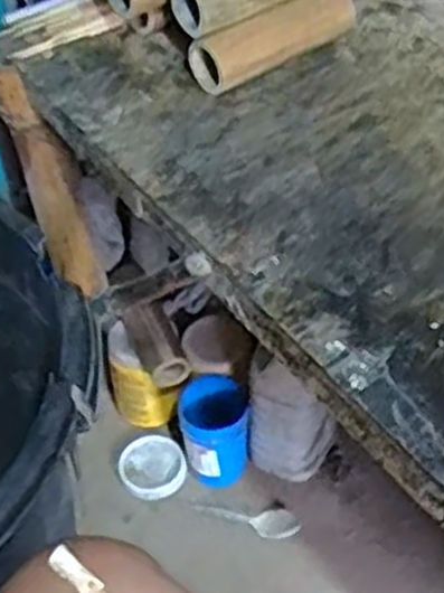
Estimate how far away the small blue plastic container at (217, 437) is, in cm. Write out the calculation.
Edges: (213, 374), (213, 488)
Real size parallel to the image plane ≈ 14.9 cm
Size in pixels = 488 − 374 = 114 px
Focal length ≈ 900 px
Distance = focal length × real size ÷ size in pixels = 900 × 14.9 ÷ 114 = 117.6 cm
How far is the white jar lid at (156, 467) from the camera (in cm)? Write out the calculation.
Edges: (115, 467), (187, 467)
Real size parallel to the image plane ≈ 9.5 cm
Size in pixels = 187 − 115 = 72 px
Distance = focal length × real size ÷ size in pixels = 900 × 9.5 ÷ 72 = 118.8 cm
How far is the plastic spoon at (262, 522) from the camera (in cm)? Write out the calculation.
Edges: (196, 510), (289, 510)
Real size parallel to the image plane ≈ 12.0 cm
Size in pixels = 289 − 196 = 93 px
Distance = focal length × real size ÷ size in pixels = 900 × 12.0 ÷ 93 = 116.1 cm
